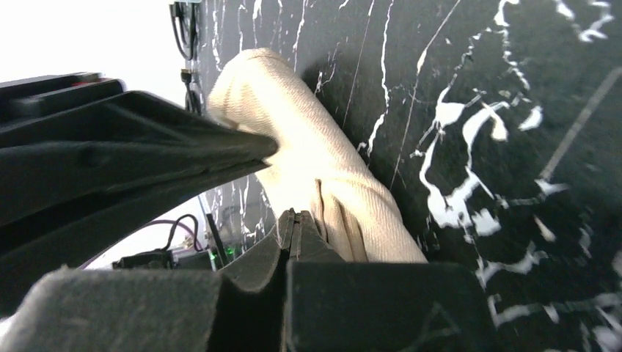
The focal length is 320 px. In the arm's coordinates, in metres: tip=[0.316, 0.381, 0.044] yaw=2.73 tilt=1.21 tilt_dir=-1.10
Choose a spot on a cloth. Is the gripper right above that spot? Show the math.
Cloth: at (318, 180)
Spot straight below the gripper: (294, 216)
Offset right in the image ~ 0.019 m
Offset up in the image ~ 0.021 m
Image right, in the arm's axes = (cos(yaw), sin(yaw)) = (cos(2.73), sin(2.73)) = (-0.916, 0.400)
Image up, in the arm's axes = (-sin(yaw), cos(yaw)) = (-0.400, -0.916)
Move = offset right * image right + offset up * image up = 0.019 * (-0.916, 0.400) + 0.021 * (-0.400, -0.916) = (-0.026, -0.012) m
Target = tip + move = (0.316, 0.381) + (-0.026, -0.012) = (0.290, 0.369) m
Length of the move = sqrt((-0.026)**2 + (-0.012)**2) = 0.029 m
Lined up (within 0.02 m)? 0.029 >= 0.02, so no
